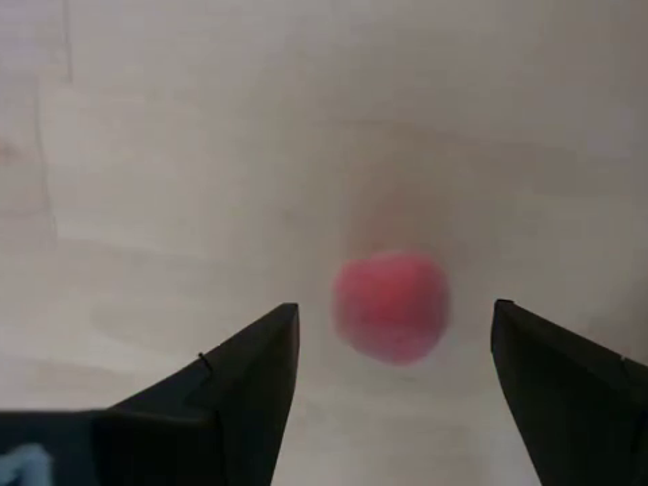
Q1. Pixel [53, 33] — depth? [centimetres] Just the number.
A1. 12.5

Q2. I want to know how far pixel [347, 361] is from the camera. [centimetres] Just the number.
A2. 15.1

Q3. How far from the camera would you say pixel [56, 408] is? [centimetres] Just the number.
A3. 17.3

Q4. Next, the distance between pixel [429, 65] and pixel [253, 170]. [centimetres] Just the number.
A4. 5.8

Q5. Tell me the distance between the camera and pixel [583, 328]. [centimetres] Just the number.
A5. 13.6

Q6. Estimate the real-world distance between pixel [583, 328] and pixel [347, 361]. [centimetres] Just the number.
A6. 7.9

